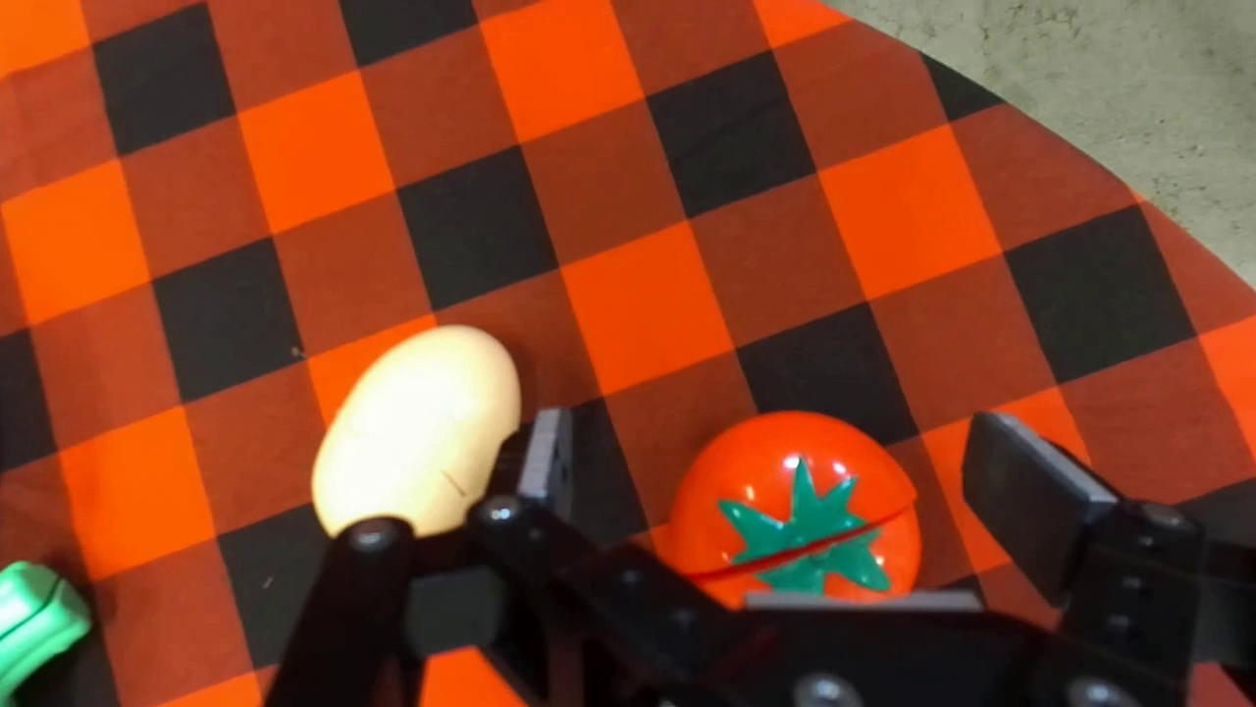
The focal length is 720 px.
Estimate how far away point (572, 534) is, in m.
0.111
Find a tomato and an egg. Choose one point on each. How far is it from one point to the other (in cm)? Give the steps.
Tomato: at (796, 497), depth ≈ 16.9 cm
Egg: at (425, 420), depth ≈ 18.2 cm
Gap in the image plane ≈ 9.2 cm
Depth gap = 18.2 − 16.9 = 1.3 cm
Total distance = √(gap in the image plane² + depth gap²) = √(9.2² + 1.3²) = 9.3 cm
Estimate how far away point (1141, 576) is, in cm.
9.4
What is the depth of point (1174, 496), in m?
0.199
